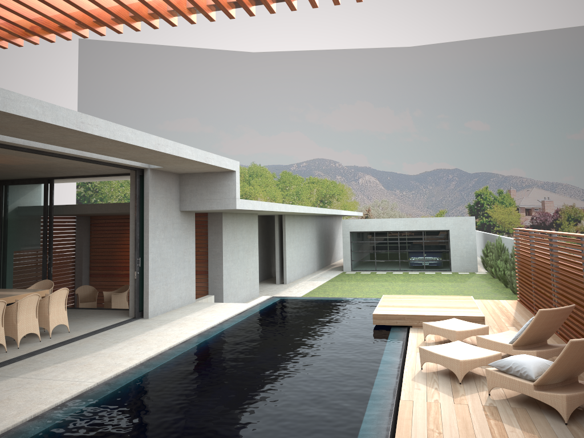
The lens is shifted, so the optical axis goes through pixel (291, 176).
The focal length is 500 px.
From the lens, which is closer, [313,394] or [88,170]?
[313,394]

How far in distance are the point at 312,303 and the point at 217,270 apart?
3.67 meters

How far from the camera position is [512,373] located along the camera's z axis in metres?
5.49

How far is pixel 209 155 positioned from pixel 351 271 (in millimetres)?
17788

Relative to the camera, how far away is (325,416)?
5227mm

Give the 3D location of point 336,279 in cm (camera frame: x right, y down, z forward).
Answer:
(203, 474, 2318)

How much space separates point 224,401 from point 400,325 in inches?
189

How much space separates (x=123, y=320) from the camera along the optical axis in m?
10.6

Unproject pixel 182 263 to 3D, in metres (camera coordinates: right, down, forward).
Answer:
(-2.72, 2.14, 12.47)

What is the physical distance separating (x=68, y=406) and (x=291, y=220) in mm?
17264

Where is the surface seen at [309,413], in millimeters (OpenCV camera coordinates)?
(183, 2491, 5296)

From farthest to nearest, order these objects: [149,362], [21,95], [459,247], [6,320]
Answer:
[459,247], [6,320], [149,362], [21,95]

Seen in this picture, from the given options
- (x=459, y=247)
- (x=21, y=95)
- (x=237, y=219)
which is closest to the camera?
(x=21, y=95)

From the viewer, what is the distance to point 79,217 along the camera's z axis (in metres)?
16.3

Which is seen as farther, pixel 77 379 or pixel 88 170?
pixel 88 170

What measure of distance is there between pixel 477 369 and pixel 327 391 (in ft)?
7.06

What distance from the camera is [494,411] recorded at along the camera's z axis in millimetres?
5237

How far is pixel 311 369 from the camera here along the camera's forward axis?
22.7 ft

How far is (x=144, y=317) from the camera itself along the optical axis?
35.8ft

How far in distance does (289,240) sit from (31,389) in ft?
53.6

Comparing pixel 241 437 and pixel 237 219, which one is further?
pixel 237 219

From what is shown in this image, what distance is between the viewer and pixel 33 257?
12.7 m

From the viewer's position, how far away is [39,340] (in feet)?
29.1
